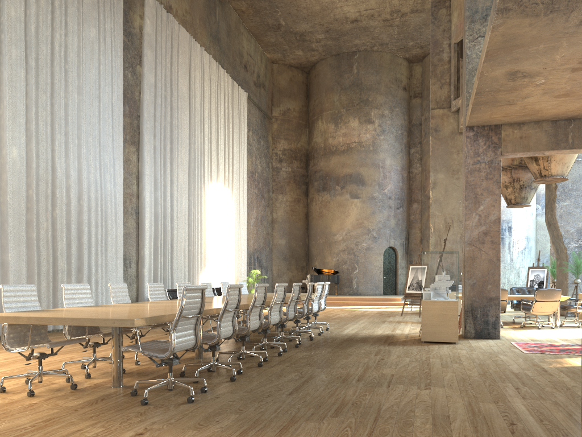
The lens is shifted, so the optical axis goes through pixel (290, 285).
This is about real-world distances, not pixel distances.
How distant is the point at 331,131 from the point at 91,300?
1951cm

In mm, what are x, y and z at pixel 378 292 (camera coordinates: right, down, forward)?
(4035, 307, 23101)

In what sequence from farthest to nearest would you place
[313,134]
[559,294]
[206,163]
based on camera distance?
[313,134], [206,163], [559,294]

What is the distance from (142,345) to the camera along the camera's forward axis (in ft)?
14.9

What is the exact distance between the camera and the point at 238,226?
769 inches

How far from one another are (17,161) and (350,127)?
16797 mm

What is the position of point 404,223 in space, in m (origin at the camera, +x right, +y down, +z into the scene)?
(5.41, -2.97, 23.84)

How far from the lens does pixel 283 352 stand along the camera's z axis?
736 cm

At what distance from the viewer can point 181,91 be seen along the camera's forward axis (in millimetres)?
14981

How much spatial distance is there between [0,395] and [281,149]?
70.1 ft

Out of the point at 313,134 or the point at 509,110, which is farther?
the point at 313,134

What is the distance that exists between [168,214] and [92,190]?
3404mm

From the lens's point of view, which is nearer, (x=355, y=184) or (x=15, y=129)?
(x=15, y=129)

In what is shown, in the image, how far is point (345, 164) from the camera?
23.2 metres

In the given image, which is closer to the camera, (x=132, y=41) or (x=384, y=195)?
(x=132, y=41)

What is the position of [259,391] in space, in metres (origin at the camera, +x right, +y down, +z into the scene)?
(-0.30, 1.01, 4.80)

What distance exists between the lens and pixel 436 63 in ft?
52.3

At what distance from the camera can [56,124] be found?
9.94 m

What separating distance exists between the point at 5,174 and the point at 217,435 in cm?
755

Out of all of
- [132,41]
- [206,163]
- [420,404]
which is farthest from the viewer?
[206,163]

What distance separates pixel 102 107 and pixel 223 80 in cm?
763

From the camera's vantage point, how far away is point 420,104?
24123 millimetres

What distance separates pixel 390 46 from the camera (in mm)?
22529
